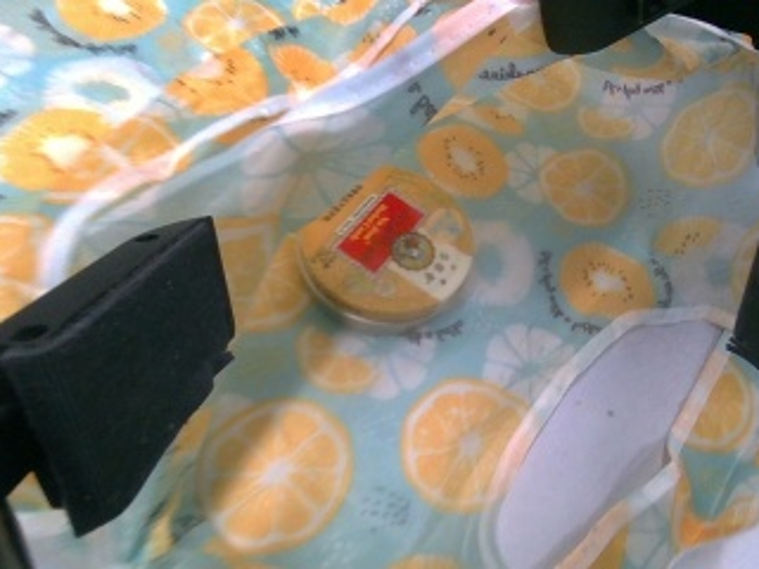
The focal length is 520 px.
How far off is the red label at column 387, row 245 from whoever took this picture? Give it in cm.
Depth: 20.3 cm.
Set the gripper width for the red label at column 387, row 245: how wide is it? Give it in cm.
Just about 1.6 cm.
